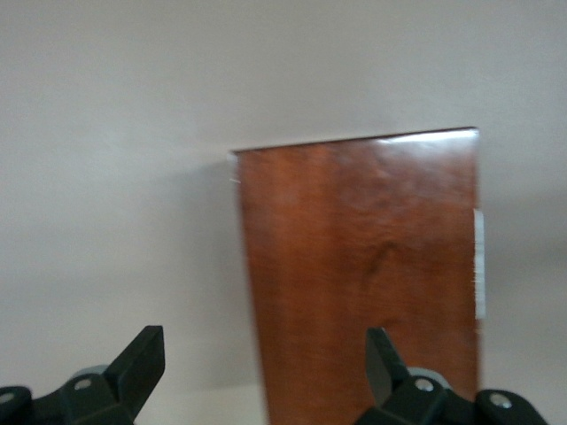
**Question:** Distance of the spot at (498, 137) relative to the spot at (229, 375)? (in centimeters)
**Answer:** 62.4 cm

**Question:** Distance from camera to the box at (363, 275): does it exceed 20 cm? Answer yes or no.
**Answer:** yes

